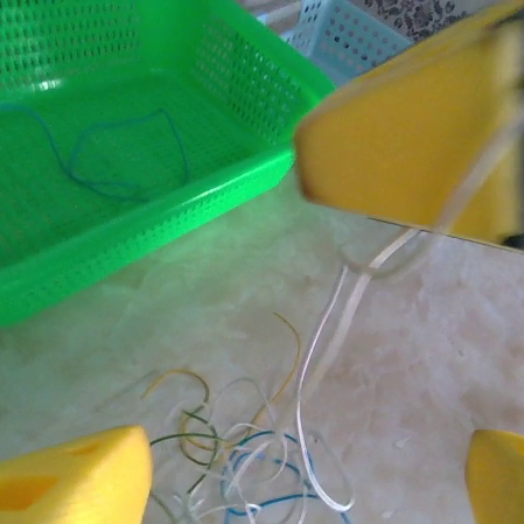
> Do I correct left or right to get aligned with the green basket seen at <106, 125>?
Left, judging by the image.
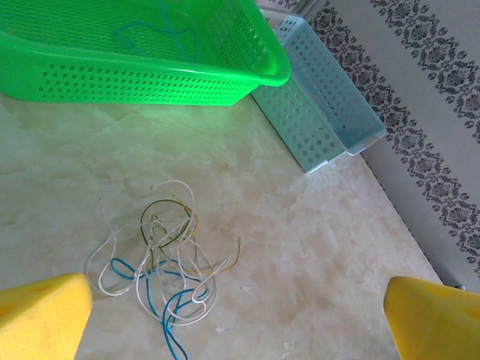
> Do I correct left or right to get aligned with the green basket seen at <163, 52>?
Left, judging by the image.
